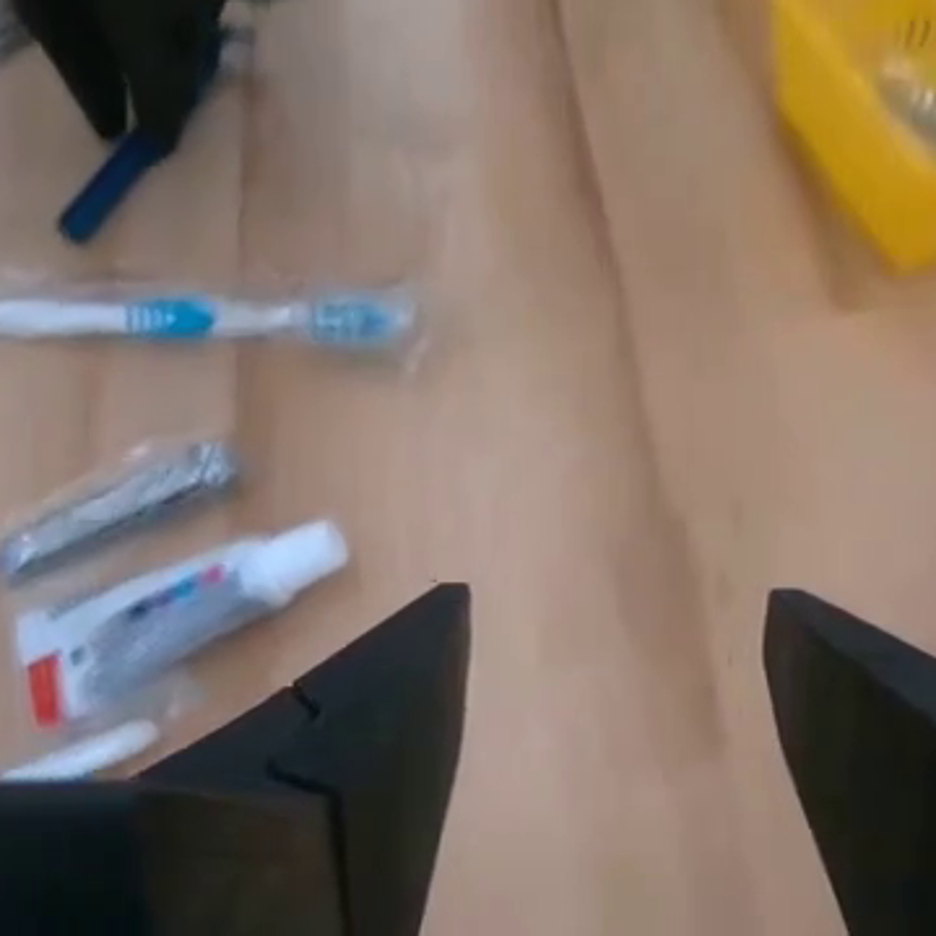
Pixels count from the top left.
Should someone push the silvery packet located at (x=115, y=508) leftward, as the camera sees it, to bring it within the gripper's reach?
No
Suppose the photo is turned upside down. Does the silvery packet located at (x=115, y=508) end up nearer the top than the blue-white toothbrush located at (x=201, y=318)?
Yes
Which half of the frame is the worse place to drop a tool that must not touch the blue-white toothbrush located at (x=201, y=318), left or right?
Left
